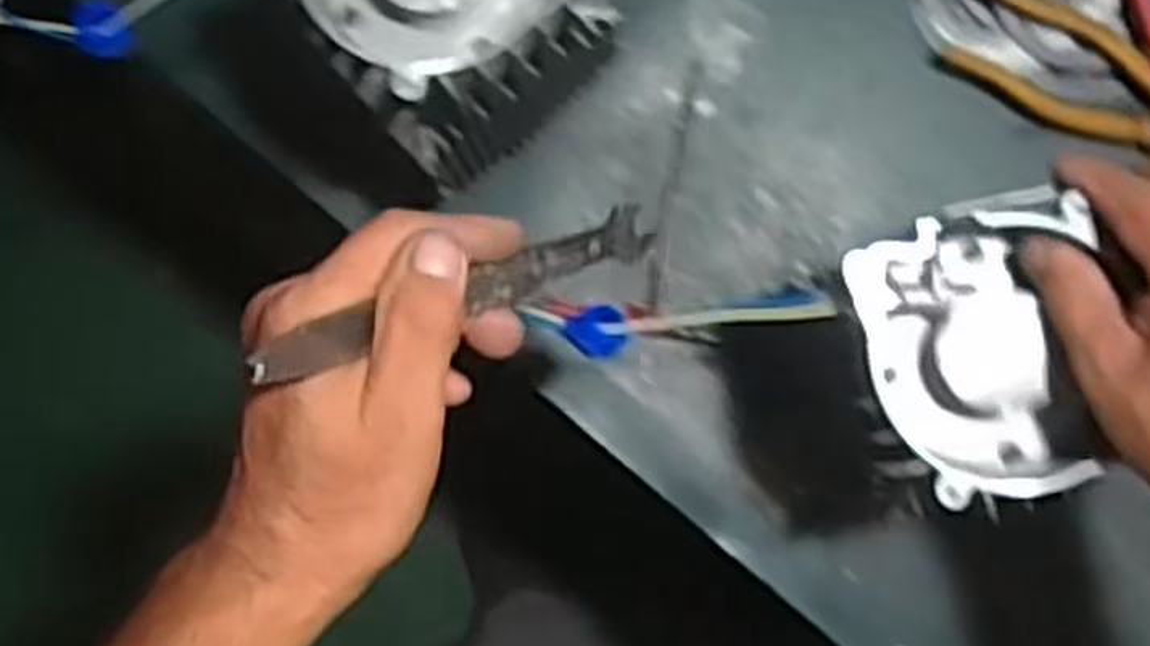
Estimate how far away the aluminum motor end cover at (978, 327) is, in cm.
50.7
